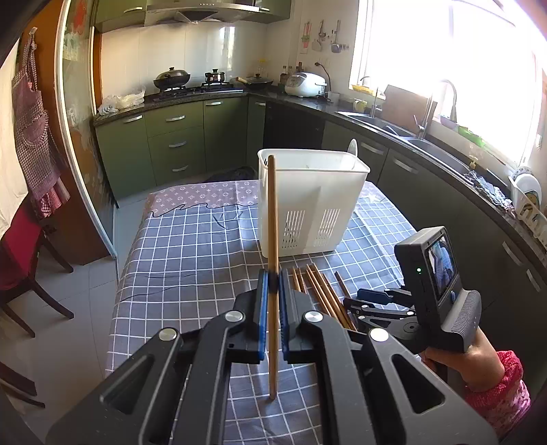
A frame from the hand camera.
Q: What's the distance between the spot at (324, 128) and the spot at (199, 78)? In meters, please. Leave out the unit.
A: 1.458
Q: Can you tell how far the spot at (344, 59) is from the camera? In meters, please. Leave out the unit.
A: 1.213
Q: Give me the range from the camera to the spot at (357, 340). In meters, please. Leave out the unit.
A: 0.072
Q: Tell me whether the spot at (288, 388) is closer to the camera than the spot at (333, 301). True or false?
A: True.
